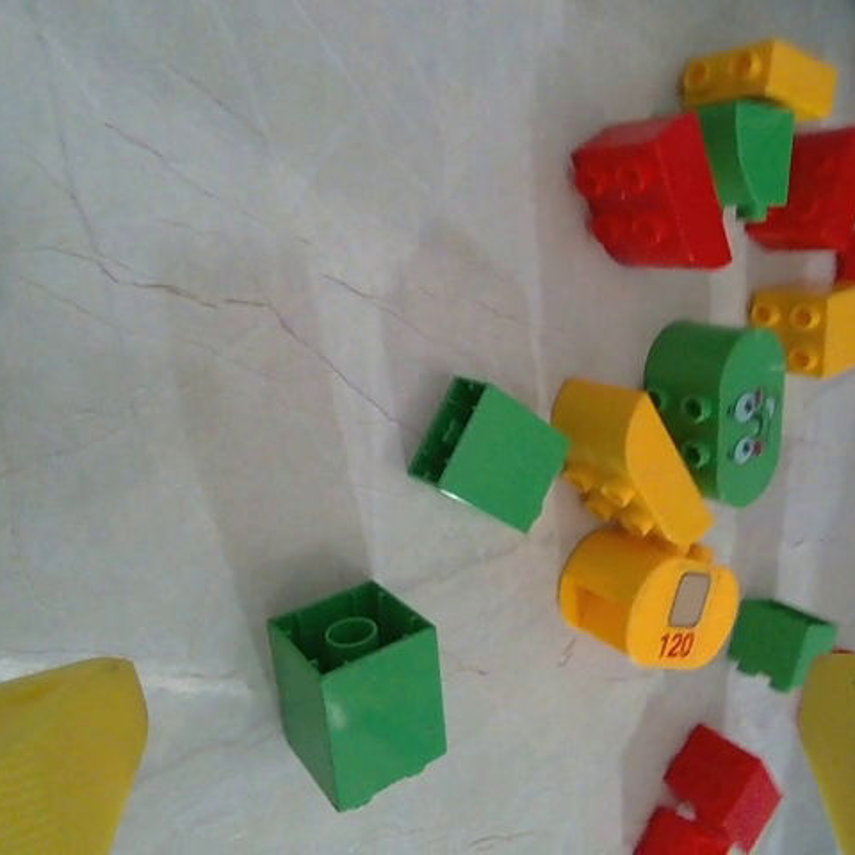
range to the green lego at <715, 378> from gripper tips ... 162 mm.
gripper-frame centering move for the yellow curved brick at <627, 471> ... 47 mm right, 28 mm down.
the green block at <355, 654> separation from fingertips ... 82 mm.
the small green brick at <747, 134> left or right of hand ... Right.
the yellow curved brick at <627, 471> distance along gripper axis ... 110 mm.
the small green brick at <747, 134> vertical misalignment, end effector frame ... 61 mm up.
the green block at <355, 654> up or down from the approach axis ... Down.
